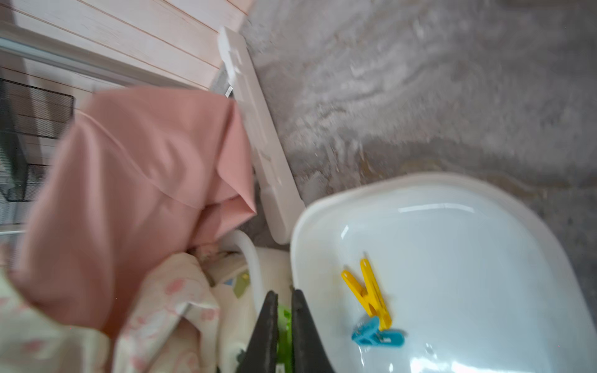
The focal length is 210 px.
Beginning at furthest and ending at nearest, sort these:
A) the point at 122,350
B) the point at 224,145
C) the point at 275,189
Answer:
the point at 275,189 > the point at 224,145 > the point at 122,350

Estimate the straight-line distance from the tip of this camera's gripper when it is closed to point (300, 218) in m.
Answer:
0.102

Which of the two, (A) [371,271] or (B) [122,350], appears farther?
(A) [371,271]

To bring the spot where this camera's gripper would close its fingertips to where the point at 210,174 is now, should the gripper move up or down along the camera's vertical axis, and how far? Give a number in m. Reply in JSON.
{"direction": "up", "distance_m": 0.058}

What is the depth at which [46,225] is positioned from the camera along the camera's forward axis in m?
0.116

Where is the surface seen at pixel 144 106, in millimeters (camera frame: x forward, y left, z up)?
(148, 101, 51)

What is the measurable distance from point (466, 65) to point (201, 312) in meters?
0.269

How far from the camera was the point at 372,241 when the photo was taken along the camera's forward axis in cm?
20.5

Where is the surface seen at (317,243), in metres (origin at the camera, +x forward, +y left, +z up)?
(0.212, -0.032, -0.056)

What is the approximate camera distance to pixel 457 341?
0.159m

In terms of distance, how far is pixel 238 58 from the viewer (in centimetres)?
36.9

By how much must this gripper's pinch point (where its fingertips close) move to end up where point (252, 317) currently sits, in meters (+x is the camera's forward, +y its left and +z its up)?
(0.071, 0.027, -0.048)

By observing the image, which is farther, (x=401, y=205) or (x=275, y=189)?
(x=275, y=189)

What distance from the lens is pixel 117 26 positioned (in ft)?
1.347

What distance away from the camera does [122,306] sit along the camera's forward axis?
0.510 ft

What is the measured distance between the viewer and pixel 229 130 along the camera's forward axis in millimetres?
190

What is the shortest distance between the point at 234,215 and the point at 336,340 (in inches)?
5.96

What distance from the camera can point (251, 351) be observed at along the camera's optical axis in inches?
2.45

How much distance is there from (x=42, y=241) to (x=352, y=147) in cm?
24.7

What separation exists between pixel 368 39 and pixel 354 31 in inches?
0.93

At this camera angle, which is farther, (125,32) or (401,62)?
(125,32)

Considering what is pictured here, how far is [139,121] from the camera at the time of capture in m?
0.144

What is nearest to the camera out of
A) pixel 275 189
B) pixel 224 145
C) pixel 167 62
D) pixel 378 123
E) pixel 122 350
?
pixel 122 350

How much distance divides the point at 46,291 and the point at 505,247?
0.938 ft

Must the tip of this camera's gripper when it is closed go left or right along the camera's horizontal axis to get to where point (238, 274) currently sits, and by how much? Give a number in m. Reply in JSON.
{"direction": "left", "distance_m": 0.045}

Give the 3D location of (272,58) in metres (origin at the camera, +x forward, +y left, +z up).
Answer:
(0.344, 0.023, 0.193)

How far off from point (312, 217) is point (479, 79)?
0.163m
